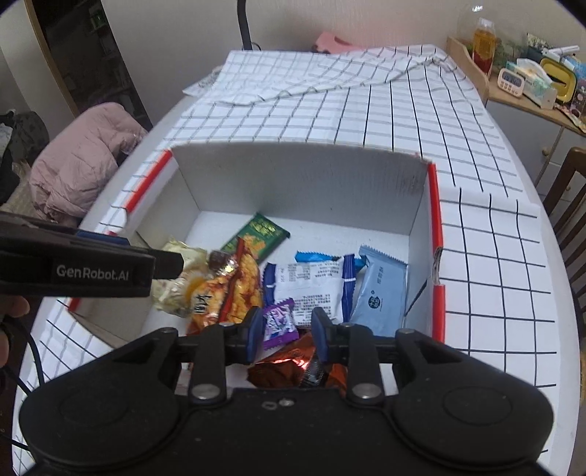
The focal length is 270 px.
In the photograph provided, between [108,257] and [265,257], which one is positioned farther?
[265,257]

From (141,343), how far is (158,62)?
46.84 inches

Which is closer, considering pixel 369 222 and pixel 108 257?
pixel 108 257

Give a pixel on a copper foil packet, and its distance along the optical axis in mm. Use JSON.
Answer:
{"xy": [289, 366], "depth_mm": 167}

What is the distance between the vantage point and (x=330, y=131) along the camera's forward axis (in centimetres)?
43.0

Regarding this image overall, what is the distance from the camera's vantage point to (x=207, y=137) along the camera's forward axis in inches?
18.74

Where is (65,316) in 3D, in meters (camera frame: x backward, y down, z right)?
(-0.293, 0.099, -0.327)

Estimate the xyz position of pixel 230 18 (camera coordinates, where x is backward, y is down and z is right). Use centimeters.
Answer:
(-66.5, -78.8, -19.7)

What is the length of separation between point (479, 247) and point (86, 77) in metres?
3.88

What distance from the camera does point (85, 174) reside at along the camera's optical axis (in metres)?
0.70

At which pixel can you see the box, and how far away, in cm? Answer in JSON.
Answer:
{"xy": [300, 176], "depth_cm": 26.9}

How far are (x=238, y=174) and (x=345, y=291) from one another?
0.562 feet

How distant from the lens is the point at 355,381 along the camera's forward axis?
6.1cm

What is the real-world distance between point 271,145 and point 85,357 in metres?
0.34

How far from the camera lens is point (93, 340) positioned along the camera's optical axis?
0.27m

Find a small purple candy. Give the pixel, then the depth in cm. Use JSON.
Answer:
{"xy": [278, 322], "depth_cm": 20.5}

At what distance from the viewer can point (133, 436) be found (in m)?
0.04

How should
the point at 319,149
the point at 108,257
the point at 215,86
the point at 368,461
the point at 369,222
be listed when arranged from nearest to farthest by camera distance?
1. the point at 368,461
2. the point at 108,257
3. the point at 319,149
4. the point at 369,222
5. the point at 215,86

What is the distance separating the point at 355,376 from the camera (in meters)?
0.06

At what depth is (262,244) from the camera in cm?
29.7
